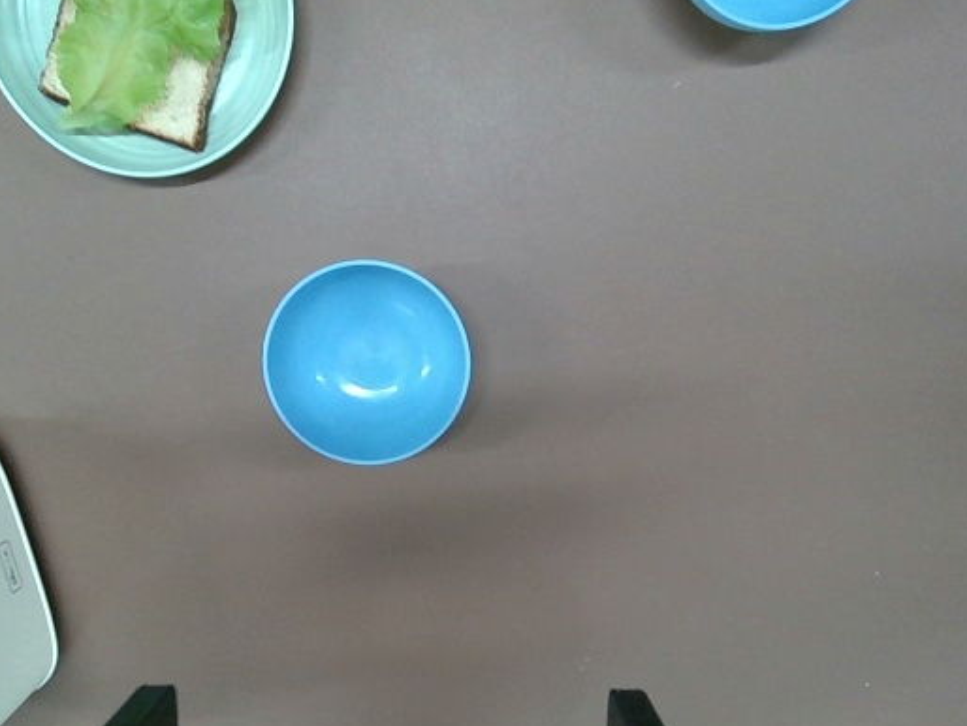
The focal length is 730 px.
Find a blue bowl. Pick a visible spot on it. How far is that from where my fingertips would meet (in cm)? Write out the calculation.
Where the fingertips would meet: pixel (396, 705), depth ~ 16.4 cm
Blue bowl: pixel (367, 345), depth ~ 50.7 cm
Forward = object depth - fingertip depth = 50.7 - 16.4 = 34.3 cm
Right of the fingertips ~ -4.1 cm
Down from the fingertips ~ -12.1 cm
Distance = sqrt(forward**2 + right**2 + down**2) = sqrt(34.3**2 + (-4.1)**2 + (-12.1)**2) = 36.6 cm
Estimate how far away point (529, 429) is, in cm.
53.6
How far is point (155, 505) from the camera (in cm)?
55.1
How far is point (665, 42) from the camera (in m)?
0.472
